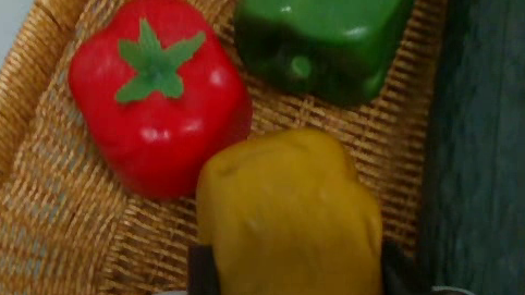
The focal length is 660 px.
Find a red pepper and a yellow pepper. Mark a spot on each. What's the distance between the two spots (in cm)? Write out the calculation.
Red pepper: pixel (160, 96), depth ≈ 23.8 cm
Yellow pepper: pixel (289, 238), depth ≈ 17.1 cm
Gap in the image plane ≈ 6.0 cm
Depth gap = 23.8 - 17.1 = 6.7 cm
Total distance = √(gap in the image plane² + depth gap²) = √(6.0² + 6.7²) = 9.0 cm
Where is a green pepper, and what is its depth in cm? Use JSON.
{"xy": [327, 14], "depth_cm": 23.0}
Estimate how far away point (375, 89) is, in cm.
25.7
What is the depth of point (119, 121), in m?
0.238
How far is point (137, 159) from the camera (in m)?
0.239
